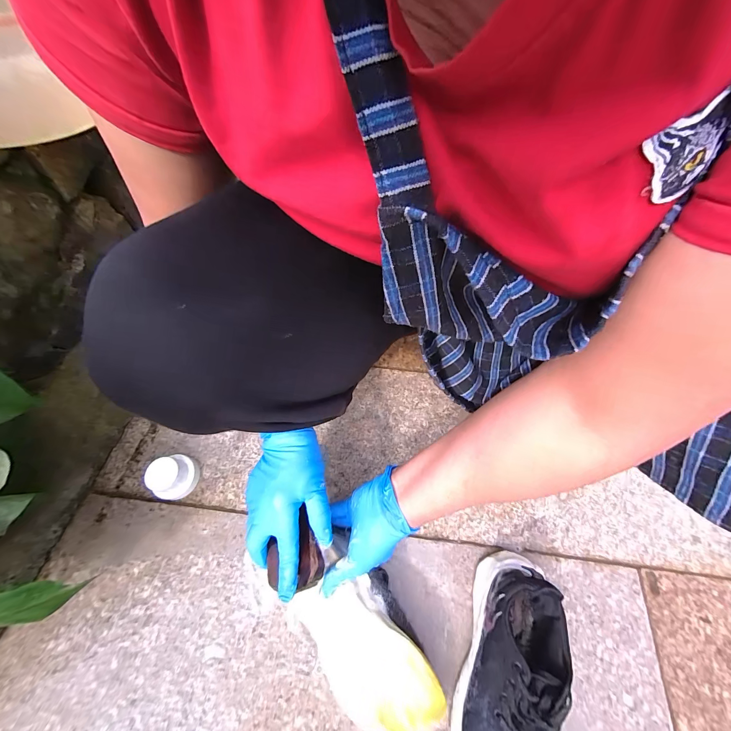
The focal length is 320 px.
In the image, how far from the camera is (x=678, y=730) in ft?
1.150

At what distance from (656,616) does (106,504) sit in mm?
752

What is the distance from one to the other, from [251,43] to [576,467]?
261 mm

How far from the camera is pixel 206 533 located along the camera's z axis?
0.441 m

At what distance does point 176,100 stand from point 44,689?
62.1 centimetres

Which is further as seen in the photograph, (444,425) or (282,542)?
(444,425)

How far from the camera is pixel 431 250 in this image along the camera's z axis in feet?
0.474

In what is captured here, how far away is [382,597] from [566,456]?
0.289m

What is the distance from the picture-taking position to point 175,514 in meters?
0.453

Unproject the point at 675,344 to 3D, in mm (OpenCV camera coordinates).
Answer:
(133, -9, 135)

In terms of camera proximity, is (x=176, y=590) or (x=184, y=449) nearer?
(x=176, y=590)

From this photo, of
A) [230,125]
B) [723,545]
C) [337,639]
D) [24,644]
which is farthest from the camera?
[723,545]

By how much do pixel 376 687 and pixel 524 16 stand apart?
0.500 m

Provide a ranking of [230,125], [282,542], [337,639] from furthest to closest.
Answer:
[337,639], [282,542], [230,125]

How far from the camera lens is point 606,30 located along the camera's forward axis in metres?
0.082

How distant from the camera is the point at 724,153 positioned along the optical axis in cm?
10.0

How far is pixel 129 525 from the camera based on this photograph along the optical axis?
0.448m

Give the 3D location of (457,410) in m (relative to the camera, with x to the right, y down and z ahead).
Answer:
(0.150, 0.074, 0.517)

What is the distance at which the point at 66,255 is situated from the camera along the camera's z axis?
454 millimetres

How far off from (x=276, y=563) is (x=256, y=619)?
153mm

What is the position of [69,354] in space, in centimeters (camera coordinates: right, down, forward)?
(-45.4, -1.7, 48.5)

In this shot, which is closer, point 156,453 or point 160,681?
point 160,681

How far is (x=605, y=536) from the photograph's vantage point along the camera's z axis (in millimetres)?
437
